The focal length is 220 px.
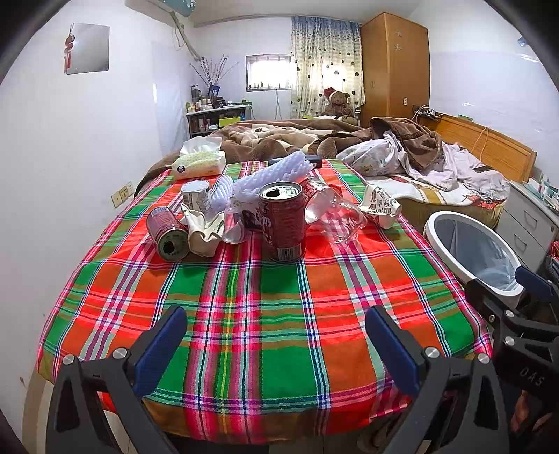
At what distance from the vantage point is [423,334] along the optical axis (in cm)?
16.2

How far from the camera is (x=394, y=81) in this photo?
4.708 ft

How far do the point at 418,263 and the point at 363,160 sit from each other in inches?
24.97

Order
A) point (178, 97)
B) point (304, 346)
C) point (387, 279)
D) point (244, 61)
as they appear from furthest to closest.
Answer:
point (244, 61) > point (178, 97) > point (387, 279) > point (304, 346)

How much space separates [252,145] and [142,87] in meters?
1.33

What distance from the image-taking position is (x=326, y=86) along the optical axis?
6.956 ft

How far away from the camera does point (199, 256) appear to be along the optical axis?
0.27m

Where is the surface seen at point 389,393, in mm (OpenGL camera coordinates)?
(92, -122, -126)

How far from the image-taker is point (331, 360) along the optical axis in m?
0.15

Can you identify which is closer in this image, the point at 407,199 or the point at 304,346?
the point at 304,346

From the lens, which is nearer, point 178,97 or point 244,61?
point 178,97

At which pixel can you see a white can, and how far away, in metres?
(196, 197), 0.302 metres

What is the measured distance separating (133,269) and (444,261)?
17.27 inches

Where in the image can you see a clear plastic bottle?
[335,212]

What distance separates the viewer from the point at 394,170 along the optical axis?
2.769 feet

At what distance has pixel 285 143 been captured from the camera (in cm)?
82.4

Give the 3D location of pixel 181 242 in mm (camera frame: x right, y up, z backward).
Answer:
(-122, 2, -254)

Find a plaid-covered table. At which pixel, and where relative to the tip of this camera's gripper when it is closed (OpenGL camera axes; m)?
(244, 314), offset (-0.031, -0.032, -0.066)

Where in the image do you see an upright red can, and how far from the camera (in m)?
(282, 224), 0.224 m

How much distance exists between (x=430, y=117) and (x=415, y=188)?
148.8 centimetres

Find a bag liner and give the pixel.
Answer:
(472, 252)

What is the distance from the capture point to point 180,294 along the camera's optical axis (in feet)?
0.70

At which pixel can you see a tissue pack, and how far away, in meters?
(199, 160), 0.505 meters
